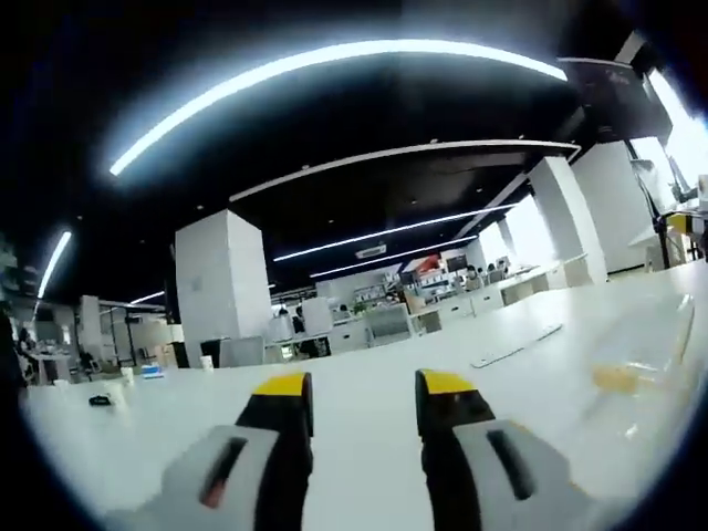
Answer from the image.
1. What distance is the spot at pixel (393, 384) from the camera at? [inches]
The spot at pixel (393, 384) sits about 19.7 in away.
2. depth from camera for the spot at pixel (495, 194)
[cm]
443.6 cm from the camera.
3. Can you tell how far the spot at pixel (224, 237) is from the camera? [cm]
Looks like 263.5 cm.
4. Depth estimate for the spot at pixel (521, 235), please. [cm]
Estimated at 460.9 cm.
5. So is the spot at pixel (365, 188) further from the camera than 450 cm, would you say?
No.
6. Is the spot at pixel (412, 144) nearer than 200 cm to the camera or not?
No.
